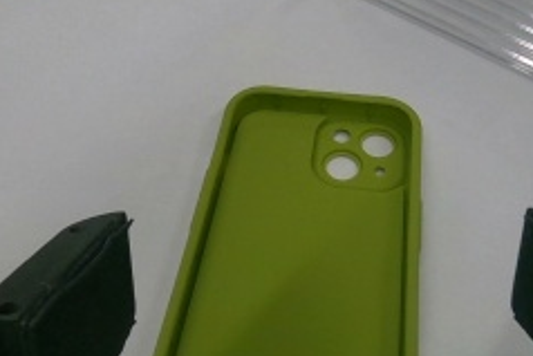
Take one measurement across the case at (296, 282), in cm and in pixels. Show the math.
Real size ≈ 7.7 cm
Opposite edges: (177, 281), (417, 284)
Apparent size = √((417 - 177)² + (284 - 281)²) = 240 px
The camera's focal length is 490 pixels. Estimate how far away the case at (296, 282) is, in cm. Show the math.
Depth = focal length · real size / apparent size = 490 · 7.7 / 240 = 15.7 cm
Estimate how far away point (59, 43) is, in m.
0.237
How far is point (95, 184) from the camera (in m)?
0.189
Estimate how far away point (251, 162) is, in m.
0.188
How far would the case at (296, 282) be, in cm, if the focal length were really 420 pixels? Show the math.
Depth = focal length · real size / apparent size = 420 · 7.7 / 240 = 13.5 cm
